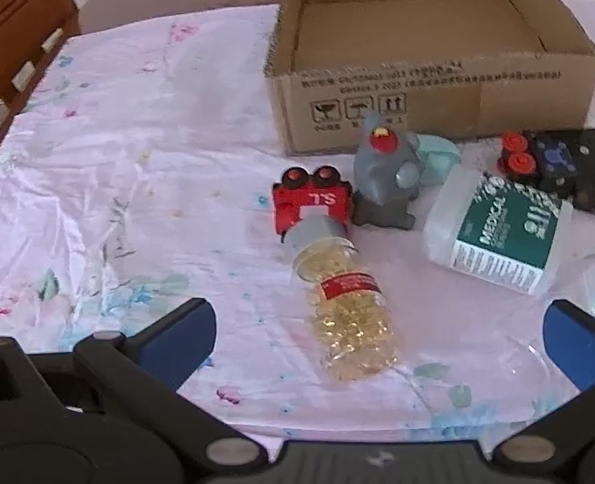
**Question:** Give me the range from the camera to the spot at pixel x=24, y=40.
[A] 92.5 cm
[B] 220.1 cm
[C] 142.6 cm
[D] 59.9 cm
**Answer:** [D] 59.9 cm

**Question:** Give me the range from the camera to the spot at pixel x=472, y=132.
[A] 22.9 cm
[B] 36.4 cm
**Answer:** [B] 36.4 cm

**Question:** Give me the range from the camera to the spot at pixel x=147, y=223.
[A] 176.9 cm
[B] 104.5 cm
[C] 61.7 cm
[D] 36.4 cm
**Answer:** [D] 36.4 cm

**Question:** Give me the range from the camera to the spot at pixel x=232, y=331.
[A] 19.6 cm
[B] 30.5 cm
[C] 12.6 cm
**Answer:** [B] 30.5 cm

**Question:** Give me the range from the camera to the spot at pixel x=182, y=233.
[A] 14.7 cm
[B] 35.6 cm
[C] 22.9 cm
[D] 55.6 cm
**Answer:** [B] 35.6 cm

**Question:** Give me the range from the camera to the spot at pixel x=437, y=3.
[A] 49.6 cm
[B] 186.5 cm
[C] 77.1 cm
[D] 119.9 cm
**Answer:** [A] 49.6 cm

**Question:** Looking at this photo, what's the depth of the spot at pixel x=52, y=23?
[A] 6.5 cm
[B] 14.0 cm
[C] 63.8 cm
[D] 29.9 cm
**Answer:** [C] 63.8 cm

